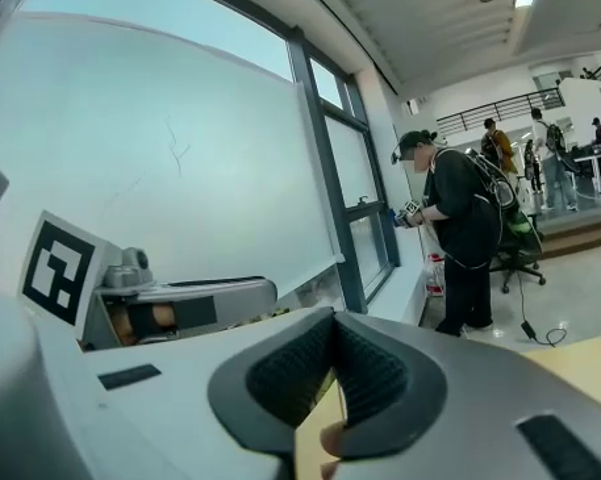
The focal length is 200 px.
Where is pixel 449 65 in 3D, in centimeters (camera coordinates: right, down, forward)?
(202.3, -245.3, 164.4)

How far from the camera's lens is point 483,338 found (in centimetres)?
97.2

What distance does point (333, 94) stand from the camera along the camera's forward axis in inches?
64.02

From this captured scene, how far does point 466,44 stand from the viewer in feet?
3.948

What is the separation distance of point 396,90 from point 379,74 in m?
0.809

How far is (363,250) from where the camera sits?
5.268 ft

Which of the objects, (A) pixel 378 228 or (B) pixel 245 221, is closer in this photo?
(B) pixel 245 221

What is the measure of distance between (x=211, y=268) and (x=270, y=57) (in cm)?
135.4

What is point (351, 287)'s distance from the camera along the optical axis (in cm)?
123.4

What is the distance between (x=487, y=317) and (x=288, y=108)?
6.576ft

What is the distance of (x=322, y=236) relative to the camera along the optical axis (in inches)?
47.19

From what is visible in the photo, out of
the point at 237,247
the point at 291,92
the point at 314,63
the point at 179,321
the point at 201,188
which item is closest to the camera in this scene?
the point at 179,321

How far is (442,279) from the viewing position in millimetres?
1443

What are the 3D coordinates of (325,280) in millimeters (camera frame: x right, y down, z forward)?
(152, 257, 1239)

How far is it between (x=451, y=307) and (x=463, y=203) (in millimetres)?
691

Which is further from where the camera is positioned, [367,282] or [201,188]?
[367,282]

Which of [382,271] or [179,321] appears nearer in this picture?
[179,321]

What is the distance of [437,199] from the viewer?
955 millimetres

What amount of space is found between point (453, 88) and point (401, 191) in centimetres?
670.4

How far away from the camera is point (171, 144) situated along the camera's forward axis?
2.042 ft

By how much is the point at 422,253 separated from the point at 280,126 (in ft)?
5.425

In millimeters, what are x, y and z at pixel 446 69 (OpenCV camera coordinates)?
(2005, -2417, 1704)

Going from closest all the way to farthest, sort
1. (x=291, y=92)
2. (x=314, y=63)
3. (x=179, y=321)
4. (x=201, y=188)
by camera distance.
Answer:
(x=179, y=321)
(x=201, y=188)
(x=291, y=92)
(x=314, y=63)
